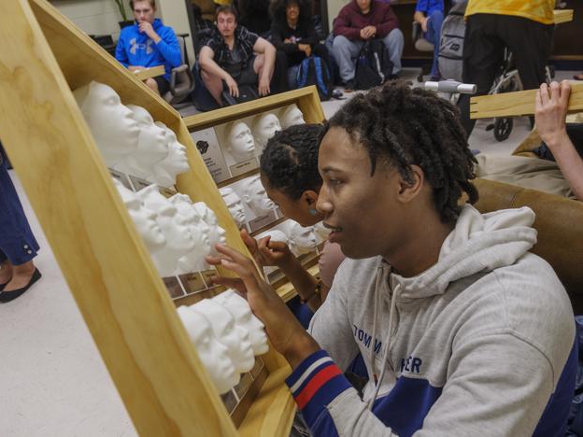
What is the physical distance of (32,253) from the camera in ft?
8.38

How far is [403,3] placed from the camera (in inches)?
260

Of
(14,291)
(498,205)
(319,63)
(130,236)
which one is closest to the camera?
(130,236)

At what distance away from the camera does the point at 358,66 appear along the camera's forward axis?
5876 mm

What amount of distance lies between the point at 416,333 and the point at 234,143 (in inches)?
32.8

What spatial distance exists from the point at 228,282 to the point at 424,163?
0.41 metres

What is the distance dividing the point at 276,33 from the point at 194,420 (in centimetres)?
561

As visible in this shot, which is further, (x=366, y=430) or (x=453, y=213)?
(x=453, y=213)

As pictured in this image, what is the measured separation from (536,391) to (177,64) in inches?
186

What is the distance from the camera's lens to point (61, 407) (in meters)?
1.81

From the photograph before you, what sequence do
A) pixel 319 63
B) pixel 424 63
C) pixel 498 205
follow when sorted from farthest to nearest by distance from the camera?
1. pixel 424 63
2. pixel 319 63
3. pixel 498 205

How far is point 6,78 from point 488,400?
72 centimetres

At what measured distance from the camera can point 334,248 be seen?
51.6 inches

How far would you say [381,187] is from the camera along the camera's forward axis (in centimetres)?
81

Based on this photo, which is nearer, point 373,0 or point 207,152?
point 207,152

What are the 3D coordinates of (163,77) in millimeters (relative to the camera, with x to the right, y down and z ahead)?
(-1263, -1401, 4782)

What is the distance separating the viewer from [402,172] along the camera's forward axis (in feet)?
2.69

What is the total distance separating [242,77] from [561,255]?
13.8 feet

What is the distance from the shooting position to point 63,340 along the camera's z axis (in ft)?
7.13

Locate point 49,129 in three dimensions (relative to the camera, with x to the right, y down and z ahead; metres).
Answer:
(-0.26, -0.10, 0.52)

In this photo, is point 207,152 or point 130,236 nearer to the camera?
point 130,236

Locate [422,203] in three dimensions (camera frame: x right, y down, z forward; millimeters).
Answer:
(231, -27, 857)

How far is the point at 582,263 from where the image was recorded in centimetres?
115
